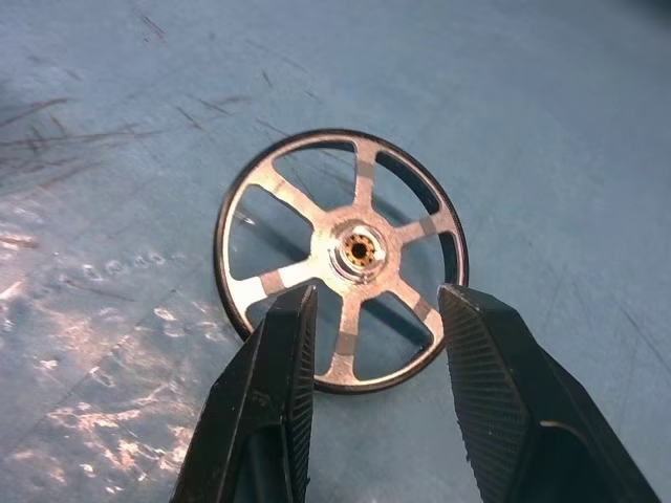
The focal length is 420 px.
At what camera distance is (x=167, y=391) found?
0.413 ft

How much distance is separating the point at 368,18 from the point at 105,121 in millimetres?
160

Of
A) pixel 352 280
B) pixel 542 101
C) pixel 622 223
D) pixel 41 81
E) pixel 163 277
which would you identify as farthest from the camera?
pixel 542 101

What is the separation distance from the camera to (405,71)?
224 millimetres

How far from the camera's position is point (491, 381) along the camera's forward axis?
0.234ft

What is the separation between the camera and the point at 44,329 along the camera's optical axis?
126 mm

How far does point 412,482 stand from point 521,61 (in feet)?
0.817

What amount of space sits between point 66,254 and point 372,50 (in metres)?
0.182

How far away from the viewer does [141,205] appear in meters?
0.152

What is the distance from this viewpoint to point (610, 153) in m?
0.233

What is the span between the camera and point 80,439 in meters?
0.115

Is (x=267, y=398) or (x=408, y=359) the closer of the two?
(x=267, y=398)

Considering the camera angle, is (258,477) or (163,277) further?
(163,277)

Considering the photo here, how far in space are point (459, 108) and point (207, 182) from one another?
0.140 metres

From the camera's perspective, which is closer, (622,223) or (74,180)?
(74,180)

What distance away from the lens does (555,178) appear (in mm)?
213

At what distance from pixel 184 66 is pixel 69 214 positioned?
0.089 m

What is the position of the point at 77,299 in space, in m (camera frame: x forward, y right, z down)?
(0.132, -0.082, 0.014)

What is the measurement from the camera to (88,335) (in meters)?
0.128

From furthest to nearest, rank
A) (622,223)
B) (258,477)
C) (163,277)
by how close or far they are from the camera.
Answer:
(622,223)
(163,277)
(258,477)

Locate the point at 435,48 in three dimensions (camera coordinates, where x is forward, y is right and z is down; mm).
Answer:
(241, 62, -121)

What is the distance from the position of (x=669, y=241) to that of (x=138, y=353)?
0.253 m

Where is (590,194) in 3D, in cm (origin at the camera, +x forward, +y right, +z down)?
(21.4, 13.6, -3.2)
